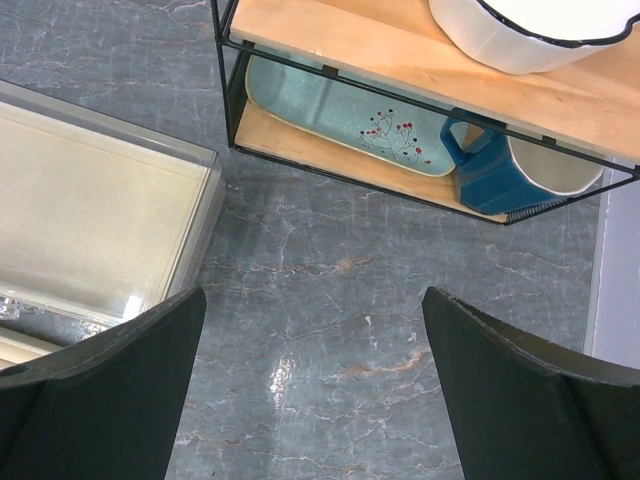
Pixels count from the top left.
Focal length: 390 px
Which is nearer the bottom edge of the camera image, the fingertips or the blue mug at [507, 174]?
The fingertips are closer to the bottom edge than the blue mug at [507, 174].
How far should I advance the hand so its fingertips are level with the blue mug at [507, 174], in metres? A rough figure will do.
I'd say 0.15 m.
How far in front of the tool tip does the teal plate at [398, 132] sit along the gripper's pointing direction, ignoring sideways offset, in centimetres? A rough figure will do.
Around 25 cm to go.
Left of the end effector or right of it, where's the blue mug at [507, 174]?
Right for the blue mug at [507, 174].
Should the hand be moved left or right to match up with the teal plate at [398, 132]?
My answer: right.
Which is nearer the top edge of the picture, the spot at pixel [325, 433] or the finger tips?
The finger tips are nearer the top of the picture than the spot at pixel [325, 433].
